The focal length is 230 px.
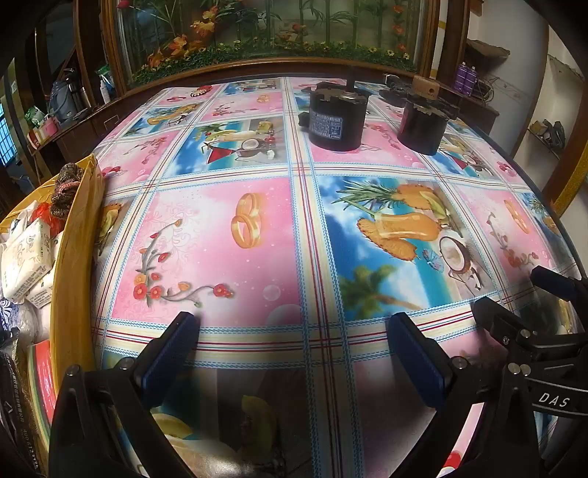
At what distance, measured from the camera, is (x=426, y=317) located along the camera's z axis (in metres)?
0.11

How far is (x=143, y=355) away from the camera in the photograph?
0.216ft

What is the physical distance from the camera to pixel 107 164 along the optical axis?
0.739ft

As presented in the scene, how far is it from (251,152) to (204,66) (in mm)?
1168

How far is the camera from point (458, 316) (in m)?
0.11

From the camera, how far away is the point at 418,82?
0.581 feet

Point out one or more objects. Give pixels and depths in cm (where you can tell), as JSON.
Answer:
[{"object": "yellow box", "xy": [74, 250]}, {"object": "table", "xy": [257, 257], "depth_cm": 13.9}, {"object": "printed tablecloth", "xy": [221, 228], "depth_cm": 15.4}]

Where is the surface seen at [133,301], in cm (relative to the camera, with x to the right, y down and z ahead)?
(-10.4, 3.5, 11.8)

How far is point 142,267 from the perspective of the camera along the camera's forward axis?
134mm

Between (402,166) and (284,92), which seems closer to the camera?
(402,166)

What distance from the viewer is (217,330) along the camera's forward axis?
111 millimetres

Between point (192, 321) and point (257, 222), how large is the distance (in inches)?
3.22

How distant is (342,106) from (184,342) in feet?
0.71

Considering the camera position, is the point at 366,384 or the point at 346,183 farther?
the point at 346,183

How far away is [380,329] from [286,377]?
5.6cm

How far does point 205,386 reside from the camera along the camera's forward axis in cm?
9.2

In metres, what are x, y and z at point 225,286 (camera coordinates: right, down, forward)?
(-0.040, 0.023, 0.127)

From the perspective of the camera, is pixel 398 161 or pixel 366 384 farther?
pixel 398 161
